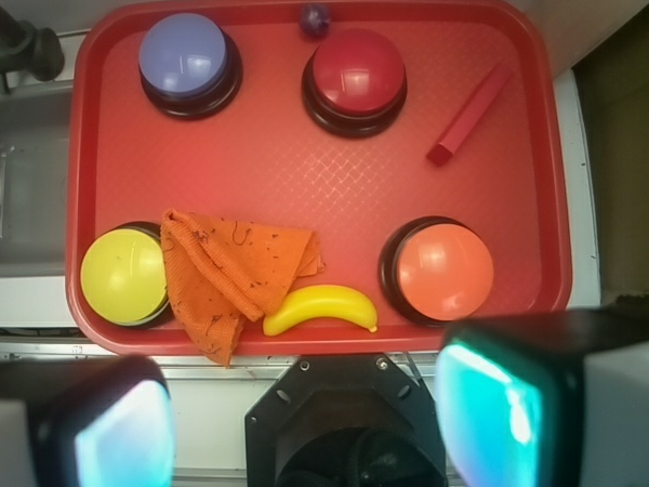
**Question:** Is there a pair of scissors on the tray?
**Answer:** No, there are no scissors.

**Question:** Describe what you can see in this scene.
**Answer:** A tray holds four round, domed buttons with dark bases, along with a crumpled cloth, a banana, a long thin block and a small dark ball. Parts of a gripper with glowing tips are visible along the bottom of the view.

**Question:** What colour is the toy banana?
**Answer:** Yellow

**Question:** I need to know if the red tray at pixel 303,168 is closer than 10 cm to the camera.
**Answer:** no

